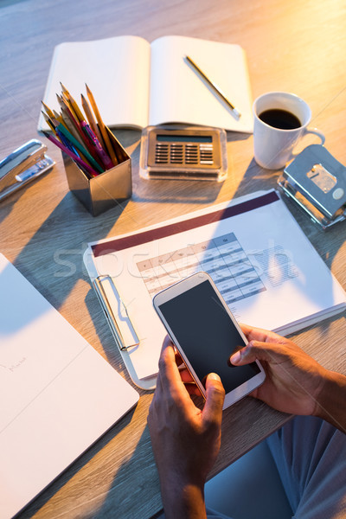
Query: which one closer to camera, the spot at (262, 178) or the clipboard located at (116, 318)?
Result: clipboard located at (116, 318)
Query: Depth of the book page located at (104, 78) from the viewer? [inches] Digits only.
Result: 34.8
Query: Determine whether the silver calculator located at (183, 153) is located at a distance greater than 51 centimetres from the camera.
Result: Yep.
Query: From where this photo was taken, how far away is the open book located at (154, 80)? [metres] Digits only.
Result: 0.899
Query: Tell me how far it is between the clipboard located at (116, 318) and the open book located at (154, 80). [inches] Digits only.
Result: 15.4
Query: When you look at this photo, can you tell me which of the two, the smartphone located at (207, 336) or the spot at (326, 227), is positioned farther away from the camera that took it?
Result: spot at (326, 227)
